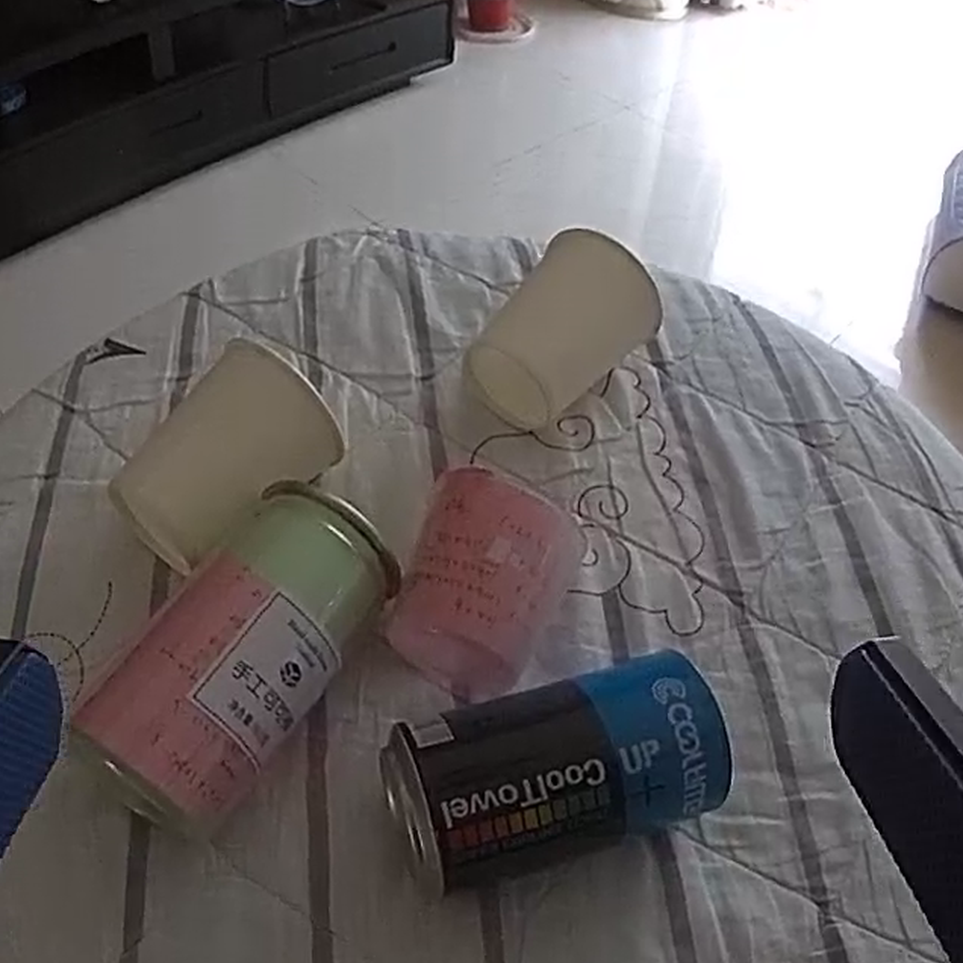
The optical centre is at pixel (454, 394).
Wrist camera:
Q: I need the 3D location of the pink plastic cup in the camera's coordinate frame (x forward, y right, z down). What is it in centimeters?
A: [34.1, 1.7, 7.5]
